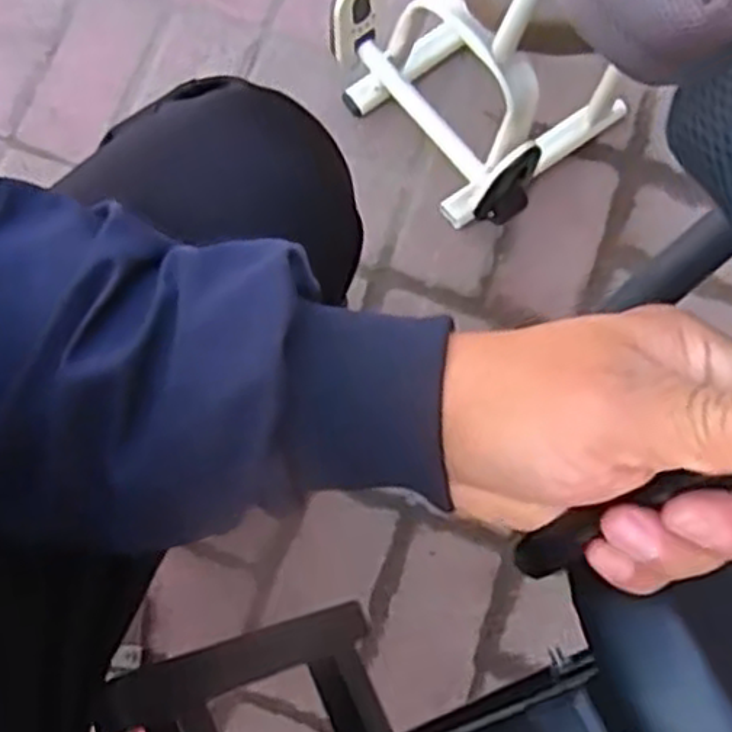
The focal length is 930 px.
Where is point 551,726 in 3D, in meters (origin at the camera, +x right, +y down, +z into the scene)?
(0.067, 0.133, 0.371)

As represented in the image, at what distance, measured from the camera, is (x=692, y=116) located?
30.1 centimetres

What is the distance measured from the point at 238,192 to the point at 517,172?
398 mm

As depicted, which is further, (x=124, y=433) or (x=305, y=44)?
(x=305, y=44)

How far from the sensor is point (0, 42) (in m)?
0.926

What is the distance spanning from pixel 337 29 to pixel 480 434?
61.9 cm

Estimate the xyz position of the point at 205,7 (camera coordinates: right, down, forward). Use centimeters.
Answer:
(-16.7, -37.2, 93.1)

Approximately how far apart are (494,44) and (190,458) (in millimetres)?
475

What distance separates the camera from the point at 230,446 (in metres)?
0.316

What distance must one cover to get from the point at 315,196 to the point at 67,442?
0.183 meters

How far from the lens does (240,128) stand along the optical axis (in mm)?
431

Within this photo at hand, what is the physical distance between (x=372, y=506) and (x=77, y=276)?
0.595 m

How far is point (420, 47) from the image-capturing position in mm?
933

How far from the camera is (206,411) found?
31.2cm

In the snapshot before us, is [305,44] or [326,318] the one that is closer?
[326,318]

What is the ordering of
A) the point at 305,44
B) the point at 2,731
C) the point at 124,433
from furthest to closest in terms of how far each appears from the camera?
the point at 305,44 → the point at 2,731 → the point at 124,433

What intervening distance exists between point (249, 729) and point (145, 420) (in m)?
0.594

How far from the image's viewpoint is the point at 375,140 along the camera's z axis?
927 millimetres

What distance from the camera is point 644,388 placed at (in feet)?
0.936

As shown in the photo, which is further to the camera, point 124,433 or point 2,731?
point 2,731

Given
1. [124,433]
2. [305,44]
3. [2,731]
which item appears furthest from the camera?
[305,44]

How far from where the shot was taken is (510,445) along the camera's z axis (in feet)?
0.945

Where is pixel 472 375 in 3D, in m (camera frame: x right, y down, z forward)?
(0.033, 0.002, 0.304)
